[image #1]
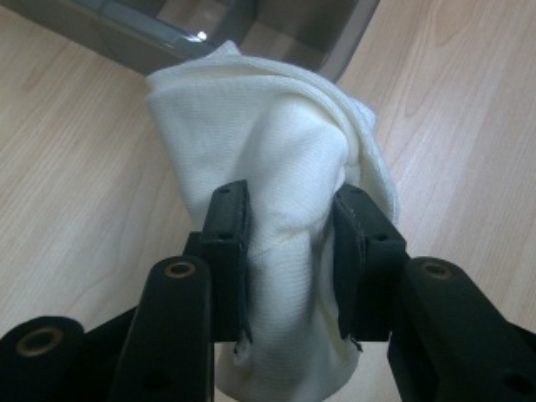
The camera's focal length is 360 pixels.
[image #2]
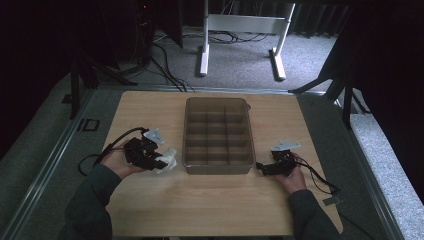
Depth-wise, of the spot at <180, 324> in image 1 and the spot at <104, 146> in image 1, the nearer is the spot at <180, 324> in image 1.
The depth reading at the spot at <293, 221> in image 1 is 9.0 centimeters.
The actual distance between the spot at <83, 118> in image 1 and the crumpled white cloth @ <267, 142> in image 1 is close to 17.3 centimeters.
